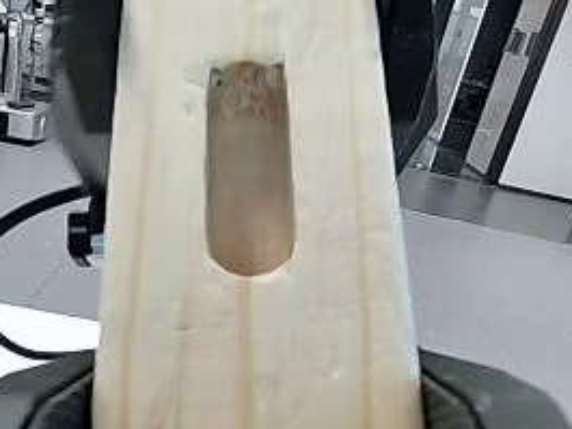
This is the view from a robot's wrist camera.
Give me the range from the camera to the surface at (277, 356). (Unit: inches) 3.1 inches
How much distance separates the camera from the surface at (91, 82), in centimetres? 11.1 centimetres
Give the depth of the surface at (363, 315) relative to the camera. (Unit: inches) 3.2 inches
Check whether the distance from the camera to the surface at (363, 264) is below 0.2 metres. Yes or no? Yes
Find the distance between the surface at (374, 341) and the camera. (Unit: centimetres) 8.0 centimetres
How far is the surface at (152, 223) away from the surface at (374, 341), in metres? 0.034 metres
